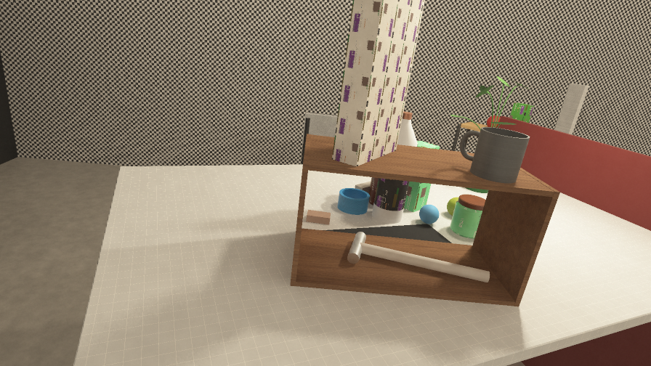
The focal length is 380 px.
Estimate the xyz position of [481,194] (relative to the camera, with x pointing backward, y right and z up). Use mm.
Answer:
(-1420, 582, -45)

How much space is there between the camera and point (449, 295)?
77.6 cm

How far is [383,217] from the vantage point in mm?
1085

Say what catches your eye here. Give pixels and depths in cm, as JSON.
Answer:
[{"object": "jar", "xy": [467, 215], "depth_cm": 103.7}, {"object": "block", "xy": [318, 217], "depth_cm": 102.7}, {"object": "ball", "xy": [429, 213], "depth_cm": 108.4}]

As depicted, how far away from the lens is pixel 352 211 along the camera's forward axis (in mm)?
1112

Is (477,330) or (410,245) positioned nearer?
(477,330)

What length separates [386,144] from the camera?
0.785 metres

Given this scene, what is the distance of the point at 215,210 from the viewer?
3.388 feet

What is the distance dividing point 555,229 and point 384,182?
591 mm

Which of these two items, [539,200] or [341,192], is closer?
[539,200]

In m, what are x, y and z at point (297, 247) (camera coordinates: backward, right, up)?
(-0.728, -0.054, -0.123)

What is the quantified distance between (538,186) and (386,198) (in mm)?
423

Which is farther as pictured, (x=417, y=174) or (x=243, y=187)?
(x=243, y=187)

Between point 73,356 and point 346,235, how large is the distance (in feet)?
4.260

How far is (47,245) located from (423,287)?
227.3 centimetres

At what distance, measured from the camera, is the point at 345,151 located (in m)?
0.697

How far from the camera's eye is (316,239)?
0.928m

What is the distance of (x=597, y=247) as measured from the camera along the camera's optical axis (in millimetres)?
1103
